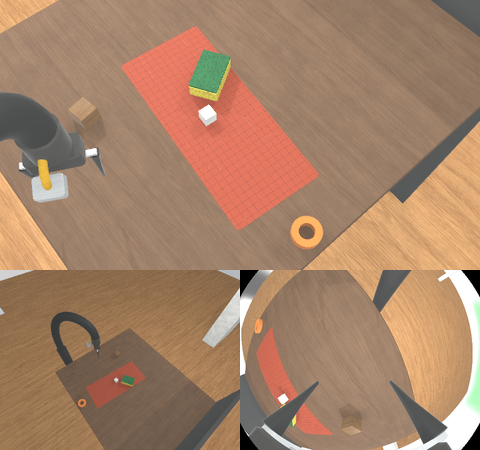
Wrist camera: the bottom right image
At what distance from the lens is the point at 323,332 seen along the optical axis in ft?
0.54

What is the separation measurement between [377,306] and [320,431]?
73.5 centimetres

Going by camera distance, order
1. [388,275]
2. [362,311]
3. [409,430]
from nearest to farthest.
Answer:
[362,311]
[388,275]
[409,430]

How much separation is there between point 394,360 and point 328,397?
190 millimetres

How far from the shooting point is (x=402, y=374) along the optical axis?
186 mm

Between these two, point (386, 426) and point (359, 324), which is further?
point (386, 426)

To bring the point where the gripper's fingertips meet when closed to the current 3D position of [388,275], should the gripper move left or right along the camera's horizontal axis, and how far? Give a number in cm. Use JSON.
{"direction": "right", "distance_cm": 10.8}

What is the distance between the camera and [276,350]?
17.1 cm

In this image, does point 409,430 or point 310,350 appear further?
point 409,430

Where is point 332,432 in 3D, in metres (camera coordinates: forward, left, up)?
(0.236, 0.110, -0.289)

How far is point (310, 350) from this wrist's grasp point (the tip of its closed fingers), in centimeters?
13.3

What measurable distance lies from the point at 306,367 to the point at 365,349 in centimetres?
15.1

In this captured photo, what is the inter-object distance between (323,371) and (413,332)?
131.2cm

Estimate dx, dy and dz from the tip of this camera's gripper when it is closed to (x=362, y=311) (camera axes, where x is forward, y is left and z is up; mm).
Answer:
(44, -15, 135)

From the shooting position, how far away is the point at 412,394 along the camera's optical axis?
0.20 meters

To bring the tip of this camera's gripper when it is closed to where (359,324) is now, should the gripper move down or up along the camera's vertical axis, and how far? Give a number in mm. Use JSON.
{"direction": "up", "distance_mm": 106}

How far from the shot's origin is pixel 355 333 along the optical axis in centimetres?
16.7

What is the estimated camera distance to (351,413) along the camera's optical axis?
0.21 m

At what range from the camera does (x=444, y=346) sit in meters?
1.08

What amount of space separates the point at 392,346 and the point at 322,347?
0.15 m

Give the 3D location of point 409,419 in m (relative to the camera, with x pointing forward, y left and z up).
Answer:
(0.225, -0.189, -0.228)

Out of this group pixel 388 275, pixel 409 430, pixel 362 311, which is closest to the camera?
pixel 362 311

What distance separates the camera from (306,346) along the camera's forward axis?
17.1 cm

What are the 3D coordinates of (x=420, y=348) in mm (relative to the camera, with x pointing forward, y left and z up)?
(1095, -958, 175)

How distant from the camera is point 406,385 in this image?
19.3 cm

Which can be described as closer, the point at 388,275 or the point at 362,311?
the point at 362,311

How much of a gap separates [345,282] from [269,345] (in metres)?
0.31
